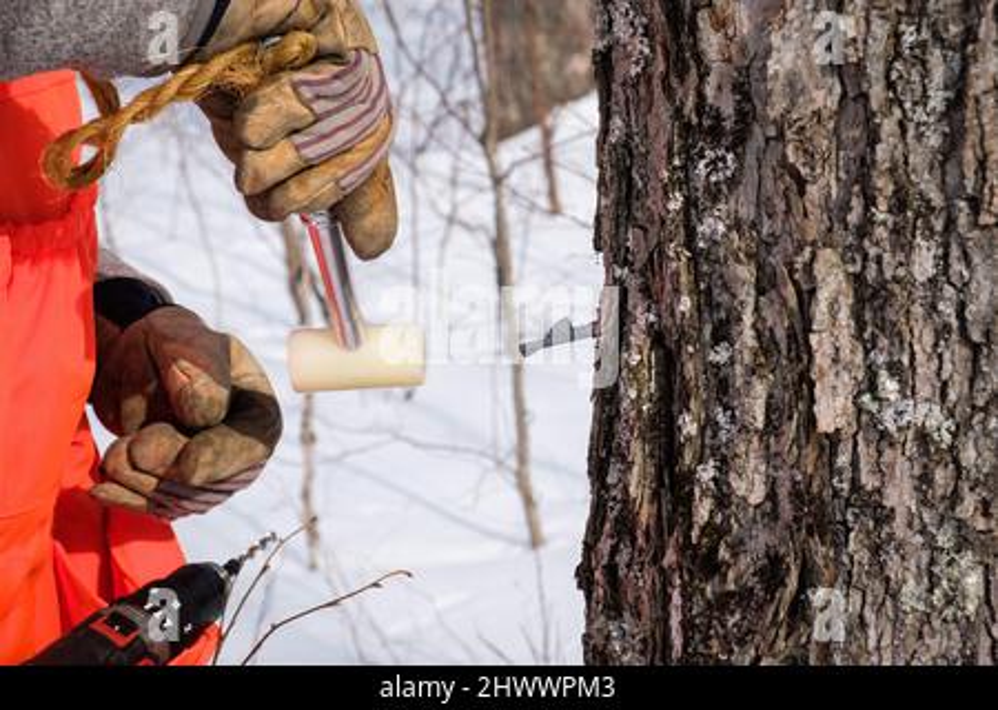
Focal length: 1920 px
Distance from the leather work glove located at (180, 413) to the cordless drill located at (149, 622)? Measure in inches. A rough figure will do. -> around 5 inches
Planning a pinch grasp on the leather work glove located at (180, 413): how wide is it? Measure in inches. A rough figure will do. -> around 5 inches
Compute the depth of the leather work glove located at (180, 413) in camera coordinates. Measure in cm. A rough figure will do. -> around 119 centimetres
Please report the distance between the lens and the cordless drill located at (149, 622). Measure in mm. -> around 1113 millimetres
